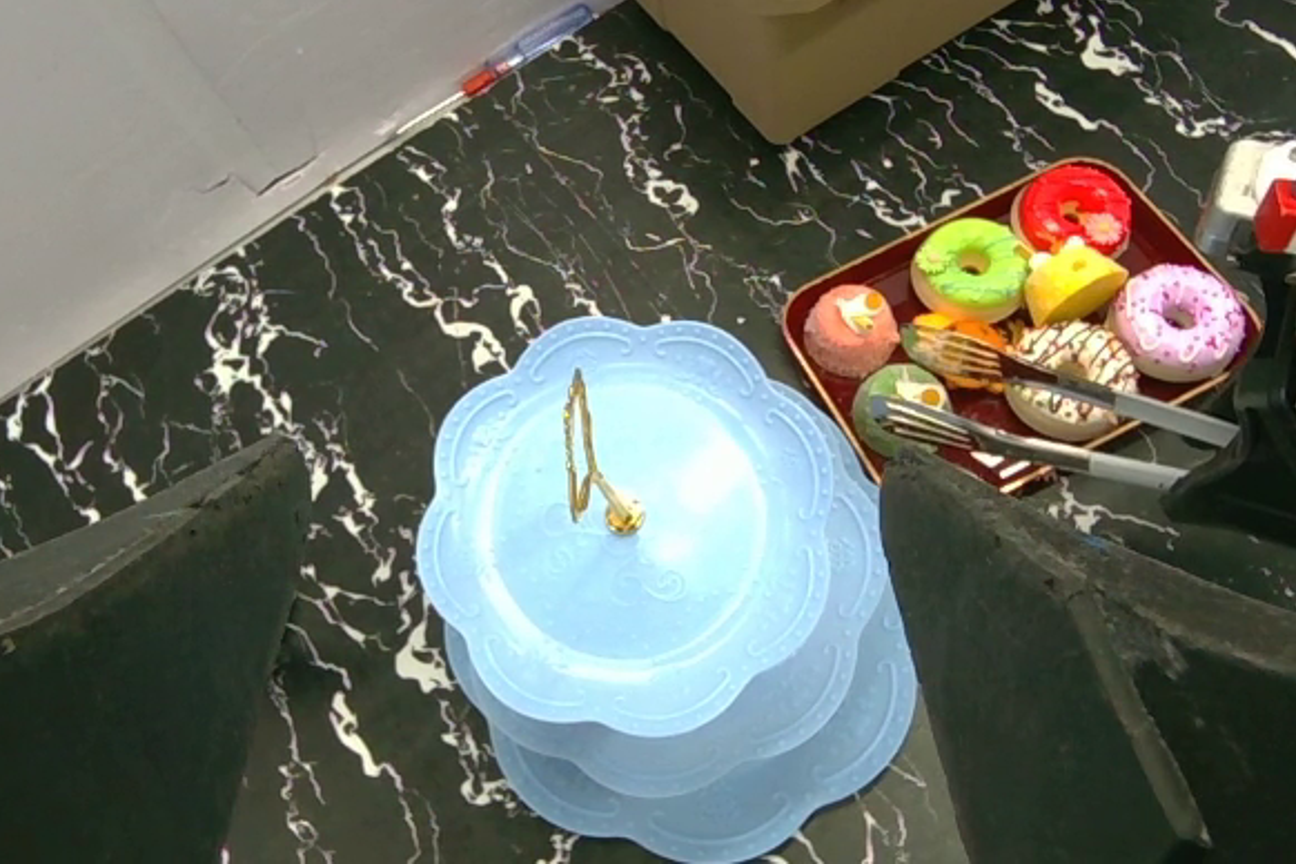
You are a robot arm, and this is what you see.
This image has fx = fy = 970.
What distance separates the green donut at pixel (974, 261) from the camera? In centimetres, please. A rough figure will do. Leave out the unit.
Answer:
59
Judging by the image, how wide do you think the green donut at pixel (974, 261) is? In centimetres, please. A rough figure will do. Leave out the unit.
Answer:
6
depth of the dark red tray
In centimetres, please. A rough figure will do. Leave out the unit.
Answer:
59
